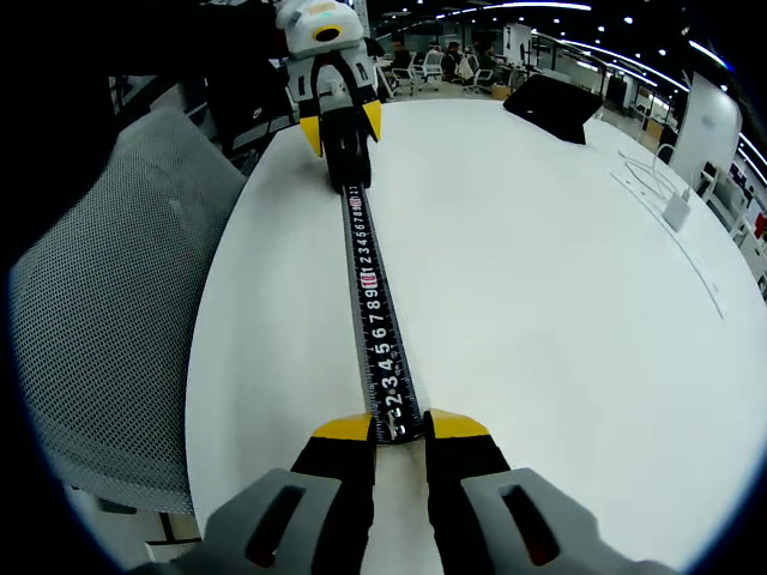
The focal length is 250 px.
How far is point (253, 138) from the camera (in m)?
0.82
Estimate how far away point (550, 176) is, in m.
0.26
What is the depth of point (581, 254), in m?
0.18
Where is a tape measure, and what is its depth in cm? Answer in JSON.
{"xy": [392, 404], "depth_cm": 12.1}
